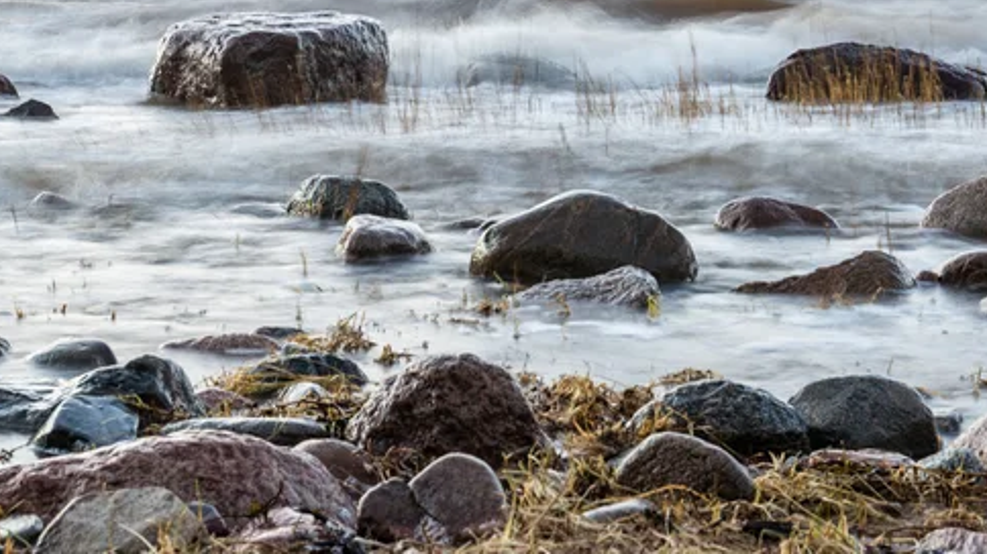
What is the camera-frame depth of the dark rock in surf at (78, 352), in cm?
510.9
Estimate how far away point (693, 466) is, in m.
3.548
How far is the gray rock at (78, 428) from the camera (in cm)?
400.8
